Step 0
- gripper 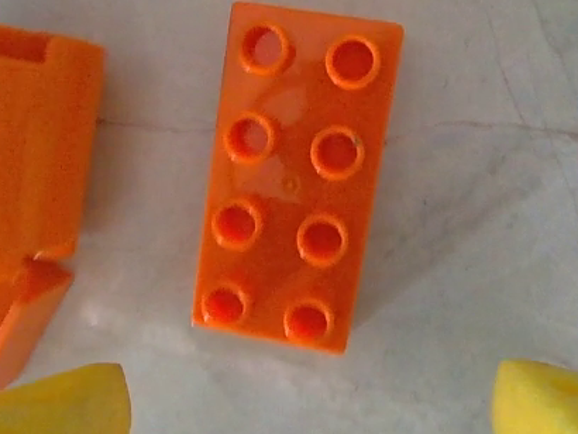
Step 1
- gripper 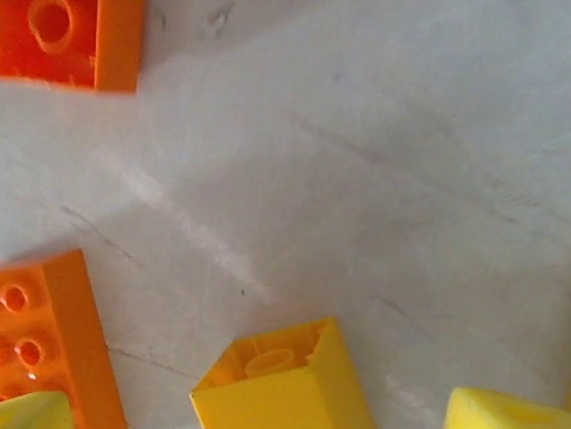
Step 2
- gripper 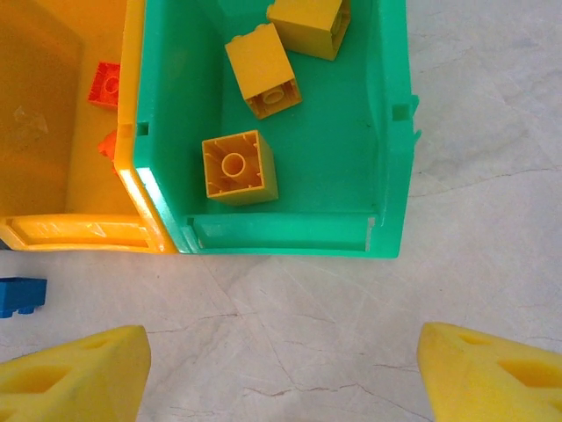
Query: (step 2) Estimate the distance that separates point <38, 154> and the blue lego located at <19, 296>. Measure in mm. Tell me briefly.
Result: The distance from point <38, 154> to the blue lego located at <19, 296> is 100 millimetres.
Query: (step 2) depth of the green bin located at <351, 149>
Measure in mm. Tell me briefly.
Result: The green bin located at <351, 149> is at a depth of 212 millimetres.
